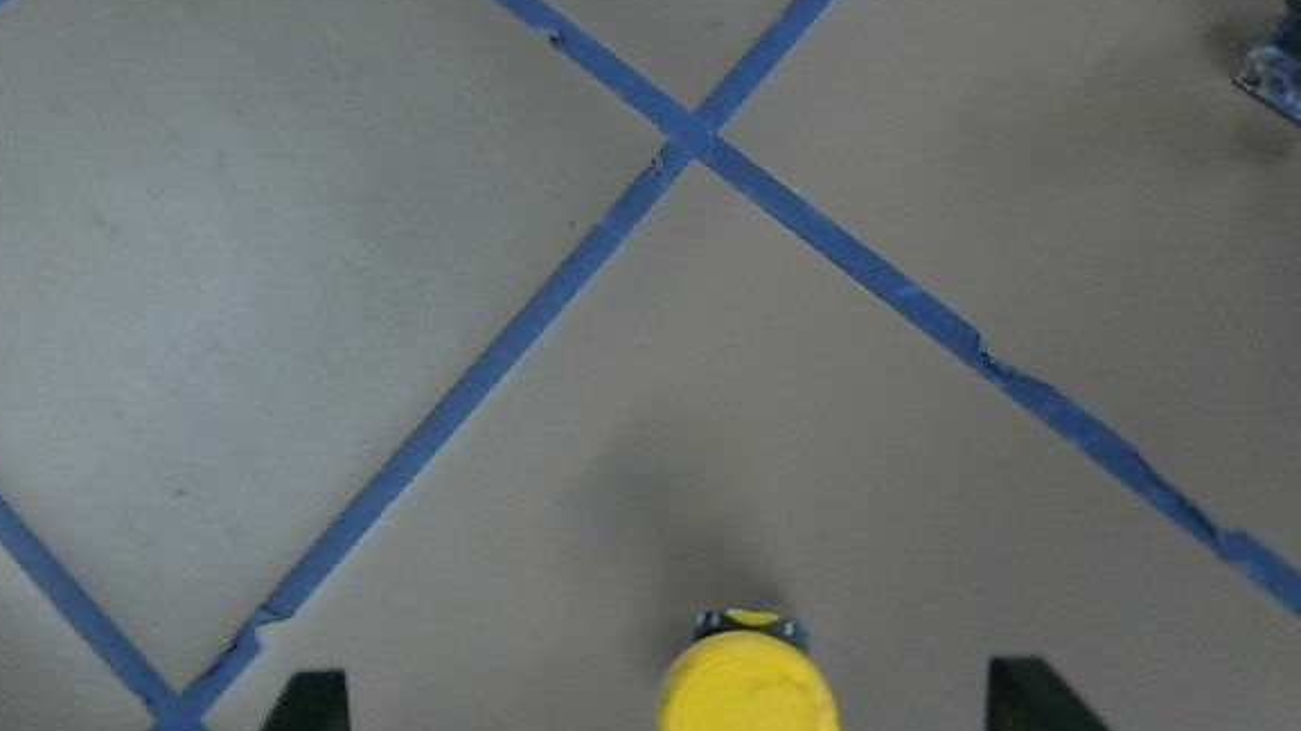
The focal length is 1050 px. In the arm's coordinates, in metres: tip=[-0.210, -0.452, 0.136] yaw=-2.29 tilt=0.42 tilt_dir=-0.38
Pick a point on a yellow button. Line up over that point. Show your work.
Yellow button: at (747, 727)
Spot straight below the gripper: (698, 663)
Error right in the image ≈ 0.011 m
Error up in the image ≈ -0.014 m
Image right, in the arm's axes = (cos(yaw), sin(yaw)) = (cos(-2.29), sin(-2.29)) = (-0.659, -0.752)
Image up, in the arm's axes = (-sin(yaw), cos(yaw)) = (0.752, -0.659)
Move = error right * image right + error up * image up = 0.011 * (-0.659, -0.752) + (-0.014) * (0.752, -0.659) = (-0.018, 0.001) m
Target = tip + move = (-0.210, -0.452) + (-0.018, 0.001) = (-0.228, -0.451) m
Length of the move = sqrt((-0.018)^2 + 0.001^2) = 0.018 m
Lined up before moving (within 0.02 m)? 0.018 < 0.02, so yes
